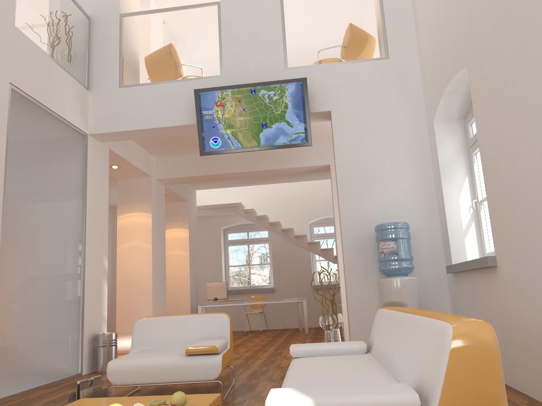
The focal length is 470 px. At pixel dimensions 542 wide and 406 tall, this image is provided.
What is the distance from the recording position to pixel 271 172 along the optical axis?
850 cm

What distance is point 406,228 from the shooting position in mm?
5030

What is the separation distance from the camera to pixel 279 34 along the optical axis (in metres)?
6.07

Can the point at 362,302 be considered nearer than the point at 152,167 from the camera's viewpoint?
Yes

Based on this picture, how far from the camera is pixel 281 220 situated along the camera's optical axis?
12.1 meters

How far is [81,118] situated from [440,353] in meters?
5.52

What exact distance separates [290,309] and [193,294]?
2.61 m

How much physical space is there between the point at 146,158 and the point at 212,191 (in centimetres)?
438

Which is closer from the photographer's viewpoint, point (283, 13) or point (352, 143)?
point (352, 143)

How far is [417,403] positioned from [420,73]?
492 cm

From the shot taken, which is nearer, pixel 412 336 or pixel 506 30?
pixel 412 336

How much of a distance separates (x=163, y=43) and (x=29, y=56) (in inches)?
71.4

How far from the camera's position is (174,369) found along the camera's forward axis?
367 cm

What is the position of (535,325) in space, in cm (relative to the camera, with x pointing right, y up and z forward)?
(173, -80, 307)

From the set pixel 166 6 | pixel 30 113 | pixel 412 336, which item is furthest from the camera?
pixel 166 6

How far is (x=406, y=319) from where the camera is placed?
2.36 metres

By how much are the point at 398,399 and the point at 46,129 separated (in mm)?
4882

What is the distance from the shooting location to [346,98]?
5.80m

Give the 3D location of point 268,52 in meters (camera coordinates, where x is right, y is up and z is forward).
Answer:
(-0.04, 1.94, 6.04)

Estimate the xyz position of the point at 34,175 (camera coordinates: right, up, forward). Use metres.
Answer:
(-2.48, 0.29, 4.93)

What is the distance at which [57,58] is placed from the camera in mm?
5552

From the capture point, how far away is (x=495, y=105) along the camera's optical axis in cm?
347

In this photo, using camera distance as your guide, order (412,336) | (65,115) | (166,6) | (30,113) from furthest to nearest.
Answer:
(166,6) → (65,115) → (30,113) → (412,336)
